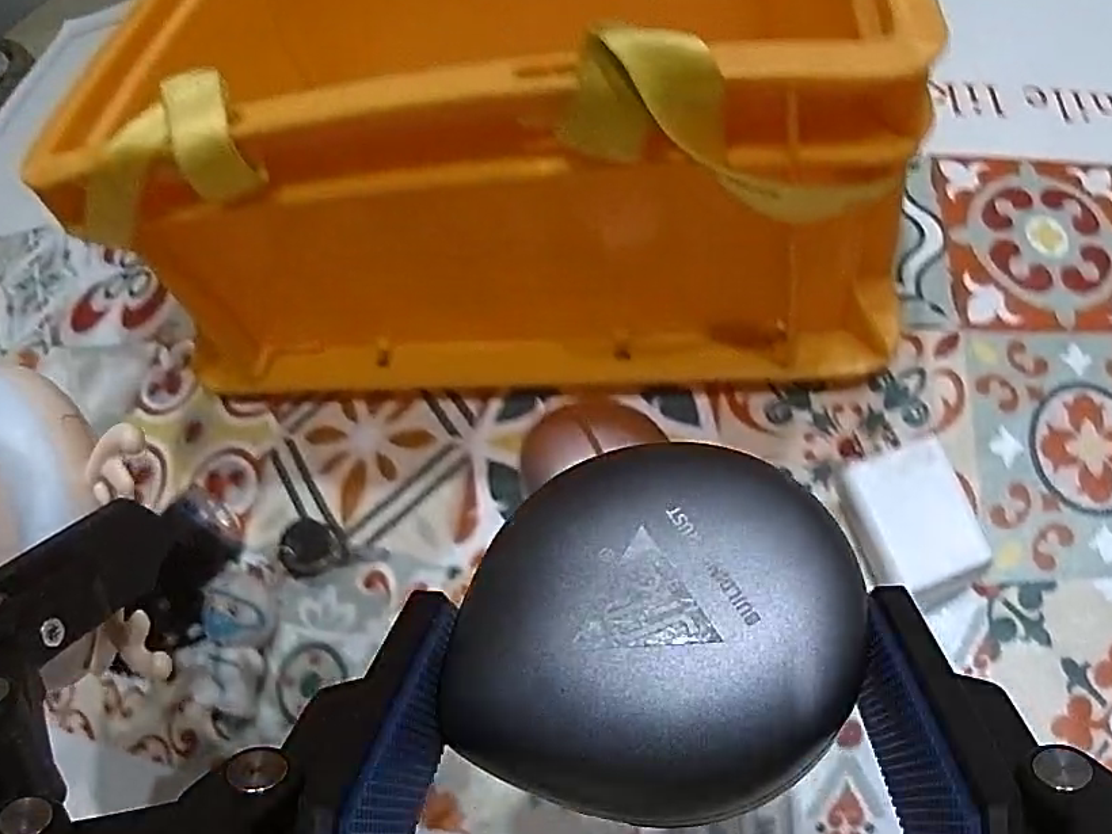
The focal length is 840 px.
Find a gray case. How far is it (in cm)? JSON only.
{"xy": [651, 648], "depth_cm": 9.8}
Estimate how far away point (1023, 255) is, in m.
0.33
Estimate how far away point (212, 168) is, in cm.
20.5
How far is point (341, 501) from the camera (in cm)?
30.4
